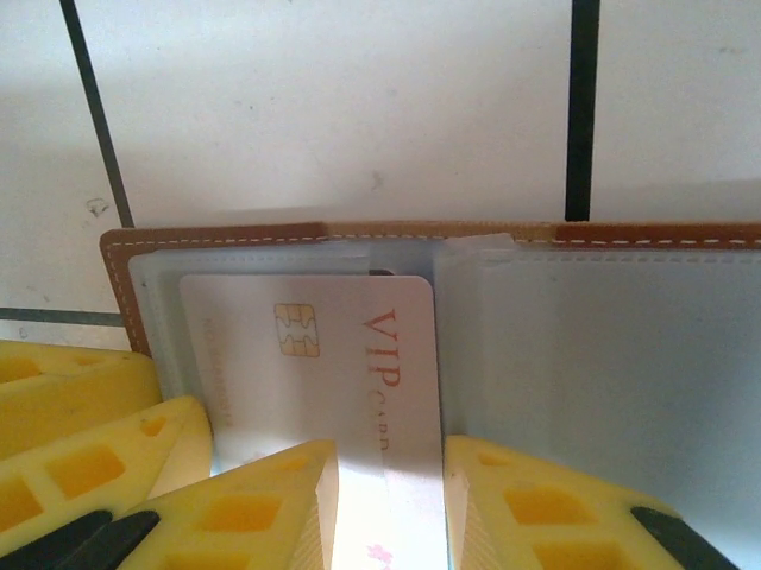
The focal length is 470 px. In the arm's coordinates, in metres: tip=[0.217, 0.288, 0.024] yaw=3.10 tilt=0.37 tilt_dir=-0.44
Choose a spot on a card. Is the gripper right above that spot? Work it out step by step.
Card: pixel (322, 344)
Going straight down, the gripper lands at: (396, 451)
Offset right in the picture ~ -0.014 m
Offset up in the picture ~ 0.023 m
Picture right, in the arm's axes = (cos(yaw), sin(yaw)) = (cos(3.10), sin(3.10)) = (-0.999, 0.042)
Picture up, in the arm's axes = (-sin(yaw), cos(yaw)) = (-0.042, -0.999)
Move = offset right * picture right + offset up * picture up = -0.014 * (-0.999, 0.042) + 0.023 * (-0.042, -0.999) = (0.013, -0.024) m
Target = tip + move = (0.217, 0.288) + (0.013, -0.024) = (0.230, 0.264) m
Length of the move = sqrt(0.013**2 + (-0.024)**2) = 0.027 m
Lined up (within 0.02 m)? 0.027 >= 0.02, so no
